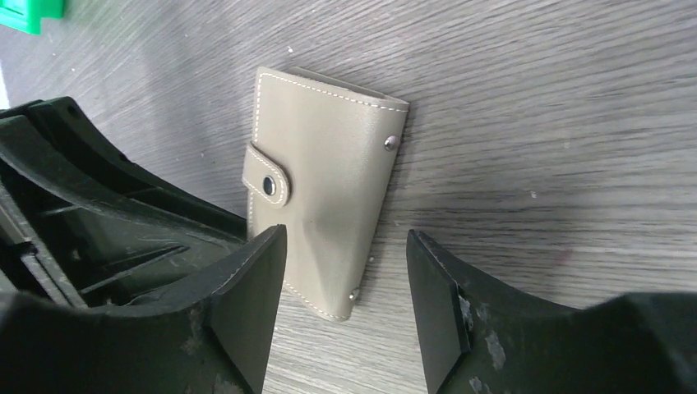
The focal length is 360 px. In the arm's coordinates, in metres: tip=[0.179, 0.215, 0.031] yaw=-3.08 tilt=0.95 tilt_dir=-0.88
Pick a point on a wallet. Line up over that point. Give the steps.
Wallet: at (320, 155)
Spot straight below the gripper: (349, 236)
Error right in the image ≈ -0.013 m
Error up in the image ≈ 0.034 m
Image right, in the arm's axes = (cos(yaw), sin(yaw)) = (cos(-3.08), sin(-3.08)) = (-0.998, -0.062)
Image up, in the arm's axes = (-sin(yaw), cos(yaw)) = (0.062, -0.998)
Move = error right * image right + error up * image up = -0.013 * (-0.998, -0.062) + 0.034 * (0.062, -0.998) = (0.015, -0.033) m
Target = tip + move = (0.179, 0.215) + (0.015, -0.033) = (0.194, 0.182) m
Length of the move = sqrt(0.015^2 + (-0.033)^2) = 0.036 m
Already lined up (within 0.02 m)? 0.036 >= 0.02, so no
